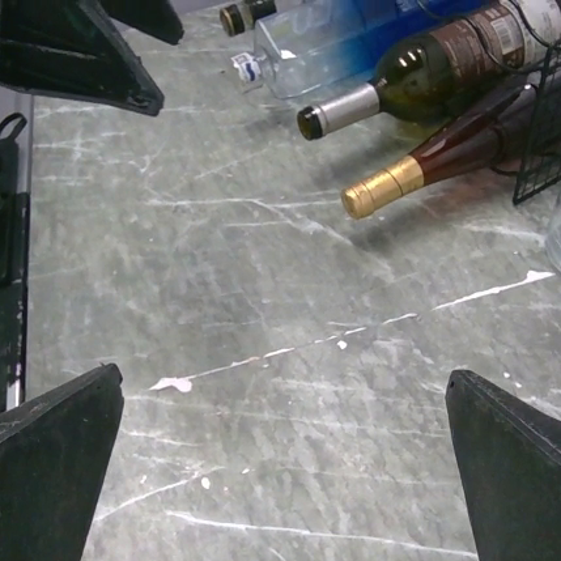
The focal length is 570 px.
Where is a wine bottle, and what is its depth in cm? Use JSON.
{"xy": [441, 64], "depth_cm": 48.4}
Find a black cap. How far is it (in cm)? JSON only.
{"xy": [310, 124], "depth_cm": 48.3}
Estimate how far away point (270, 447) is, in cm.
40.3
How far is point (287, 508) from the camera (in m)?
0.381
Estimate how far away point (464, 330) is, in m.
0.432
